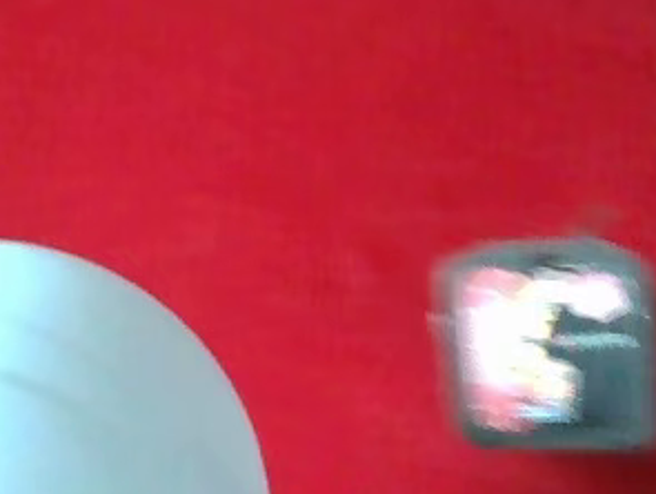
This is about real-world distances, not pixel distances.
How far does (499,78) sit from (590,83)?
24mm

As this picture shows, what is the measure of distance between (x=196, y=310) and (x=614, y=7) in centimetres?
13.7

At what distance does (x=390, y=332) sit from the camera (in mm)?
366

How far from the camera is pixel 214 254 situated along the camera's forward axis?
0.37 m

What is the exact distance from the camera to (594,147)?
0.36 metres

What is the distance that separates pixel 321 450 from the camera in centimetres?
36.6

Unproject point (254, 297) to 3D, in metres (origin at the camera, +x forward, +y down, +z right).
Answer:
(0.368, 0.014, -0.020)

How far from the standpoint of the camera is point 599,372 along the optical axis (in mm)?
285

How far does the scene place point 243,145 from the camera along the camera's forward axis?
0.37 metres

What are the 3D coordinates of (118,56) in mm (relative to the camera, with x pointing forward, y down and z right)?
(371, -53, -58)

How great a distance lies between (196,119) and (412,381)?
93 millimetres

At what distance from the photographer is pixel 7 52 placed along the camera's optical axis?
37.2 centimetres

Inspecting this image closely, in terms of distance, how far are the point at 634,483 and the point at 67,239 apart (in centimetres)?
16.6

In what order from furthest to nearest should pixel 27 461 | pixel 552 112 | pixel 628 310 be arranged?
pixel 552 112 → pixel 628 310 → pixel 27 461

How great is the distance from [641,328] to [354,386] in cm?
10.1

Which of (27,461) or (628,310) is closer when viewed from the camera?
(27,461)

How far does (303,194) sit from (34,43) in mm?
87

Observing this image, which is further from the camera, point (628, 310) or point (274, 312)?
point (274, 312)

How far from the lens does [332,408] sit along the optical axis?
0.37 meters

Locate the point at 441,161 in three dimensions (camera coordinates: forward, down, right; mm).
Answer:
(367, -23, 30)

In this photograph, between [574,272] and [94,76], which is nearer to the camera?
[574,272]

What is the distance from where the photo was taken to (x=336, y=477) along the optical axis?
14.38 inches

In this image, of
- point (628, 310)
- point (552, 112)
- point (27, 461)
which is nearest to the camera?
point (27, 461)
